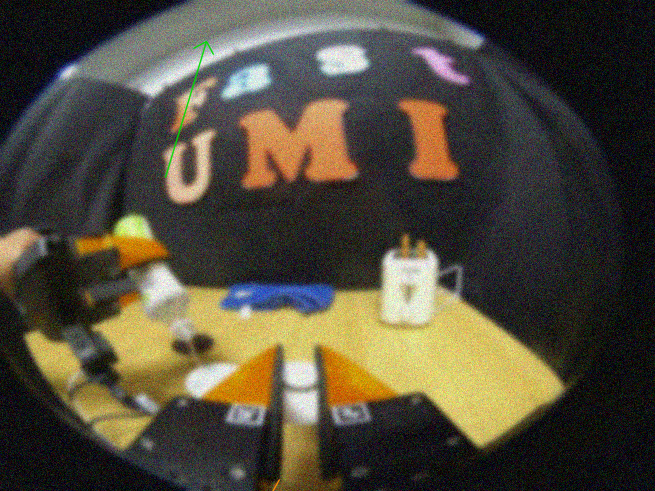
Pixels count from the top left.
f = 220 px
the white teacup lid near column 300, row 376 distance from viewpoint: 10.5 cm
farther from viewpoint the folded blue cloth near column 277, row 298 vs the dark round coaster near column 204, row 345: the folded blue cloth
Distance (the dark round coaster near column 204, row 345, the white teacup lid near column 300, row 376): 35.9 cm
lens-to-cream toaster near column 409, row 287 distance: 40.0 cm
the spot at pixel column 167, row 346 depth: 30.9 cm
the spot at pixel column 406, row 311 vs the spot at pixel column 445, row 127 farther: the spot at pixel column 445, row 127
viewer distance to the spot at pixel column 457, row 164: 49.5 cm
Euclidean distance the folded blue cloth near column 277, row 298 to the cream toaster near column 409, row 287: 34.3 cm
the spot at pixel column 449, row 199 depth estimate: 53.0 cm
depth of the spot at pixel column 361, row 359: 32.0 cm
